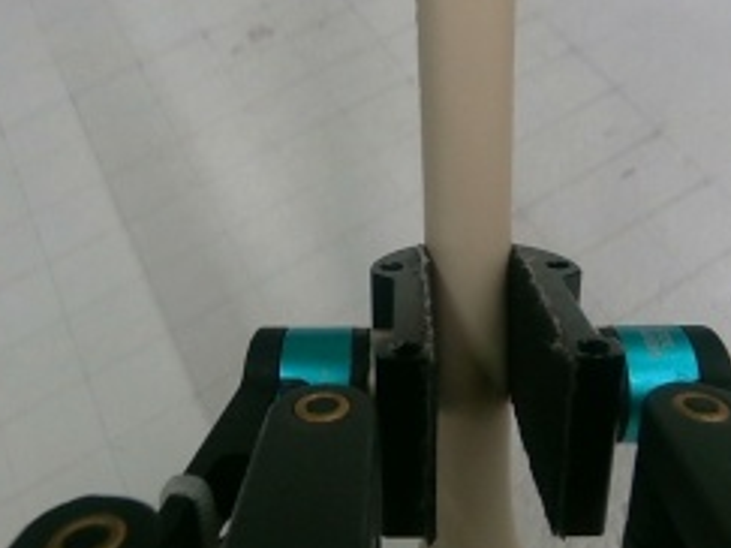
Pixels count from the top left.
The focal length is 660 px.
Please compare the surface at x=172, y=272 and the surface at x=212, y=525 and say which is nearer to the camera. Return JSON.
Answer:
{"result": "surface at x=212, y=525"}
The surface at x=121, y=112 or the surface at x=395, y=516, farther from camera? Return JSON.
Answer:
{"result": "surface at x=121, y=112"}
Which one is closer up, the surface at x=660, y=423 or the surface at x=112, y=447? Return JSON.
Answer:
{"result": "surface at x=660, y=423"}
